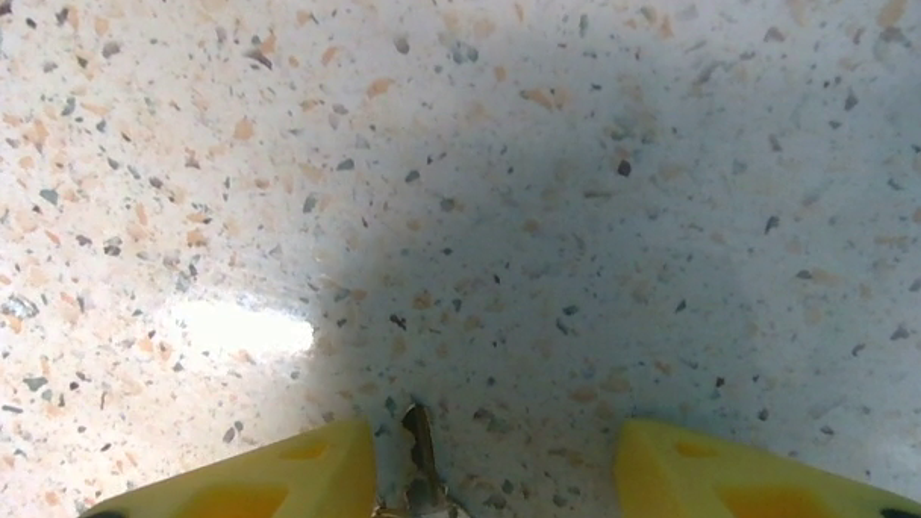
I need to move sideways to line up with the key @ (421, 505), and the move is 0.012 metres to the left.
